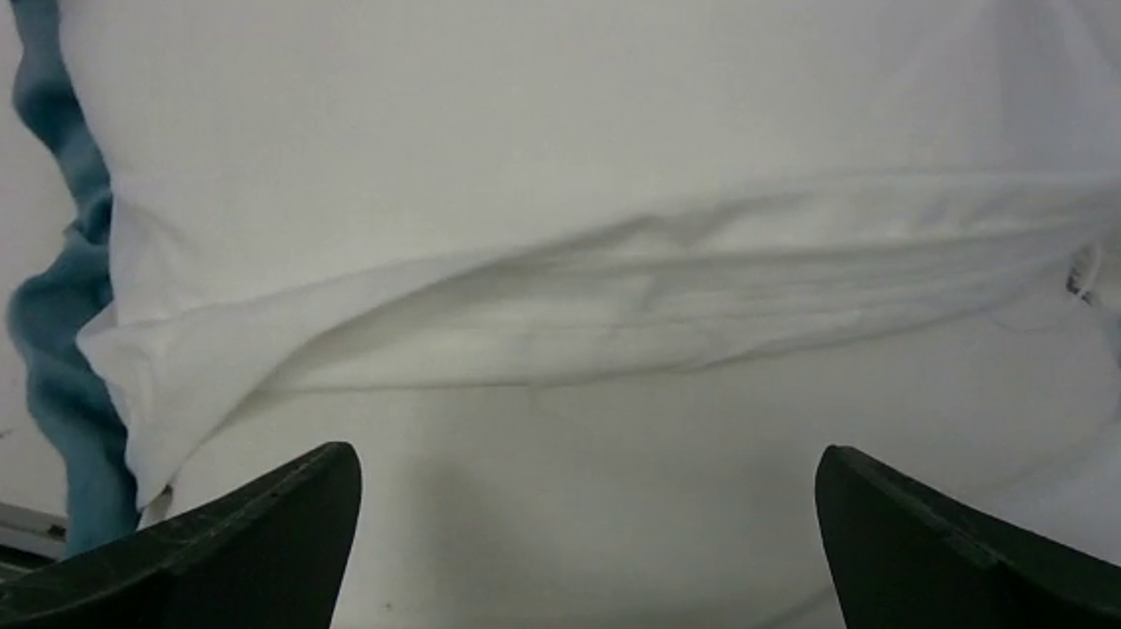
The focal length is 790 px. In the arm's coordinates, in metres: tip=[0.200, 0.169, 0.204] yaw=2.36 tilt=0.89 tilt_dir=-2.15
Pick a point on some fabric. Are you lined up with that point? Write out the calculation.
Fabric: pixel (68, 399)
Spot straight below the gripper: (621, 439)
Gap right in the image ~ -0.169 m
Gap up in the image ~ 0.008 m
Image right, in the arm's axes = (cos(yaw), sin(yaw)) = (cos(2.36), sin(2.36)) = (-0.710, 0.704)
Image up, in the arm's axes = (-sin(yaw), cos(yaw)) = (-0.704, -0.710)
Move = gap right * image right + gap up * image up = -0.169 * (-0.710, 0.704) + 0.008 * (-0.704, -0.710) = (0.114, -0.125) m
Goal = tip + move = (0.200, 0.169) + (0.114, -0.125) = (0.314, 0.044) m
Distance to move = sqrt(0.114**2 + (-0.125)**2) = 0.169 m
Lined up (within 0.02 m)? 0.169 >= 0.02, so no
